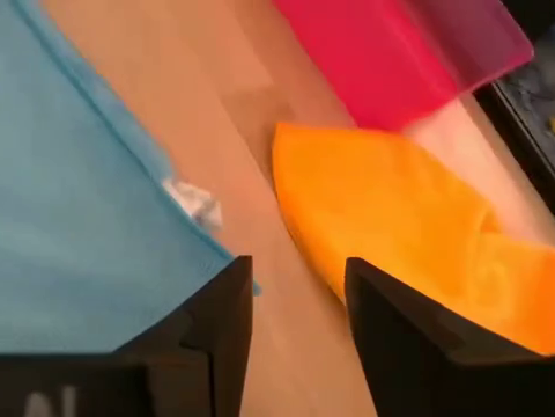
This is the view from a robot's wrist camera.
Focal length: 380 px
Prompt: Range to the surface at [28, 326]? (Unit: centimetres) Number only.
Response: 13.9

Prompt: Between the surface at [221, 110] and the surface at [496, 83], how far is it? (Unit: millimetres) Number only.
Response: 299

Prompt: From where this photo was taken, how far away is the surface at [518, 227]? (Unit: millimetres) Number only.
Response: 338

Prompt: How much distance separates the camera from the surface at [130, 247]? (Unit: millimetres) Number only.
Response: 168

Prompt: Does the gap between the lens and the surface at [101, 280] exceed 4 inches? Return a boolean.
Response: True

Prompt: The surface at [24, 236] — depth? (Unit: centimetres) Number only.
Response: 15.0

